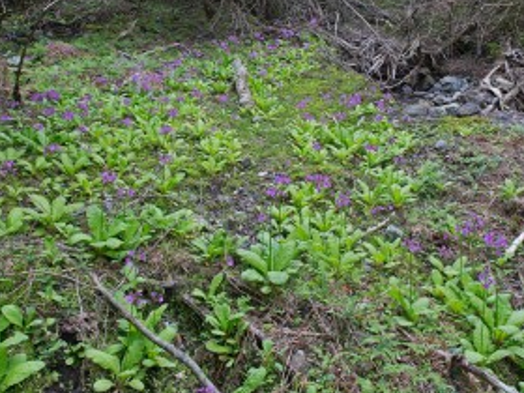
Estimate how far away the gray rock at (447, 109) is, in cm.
726.6
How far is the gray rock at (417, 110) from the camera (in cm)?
703.1
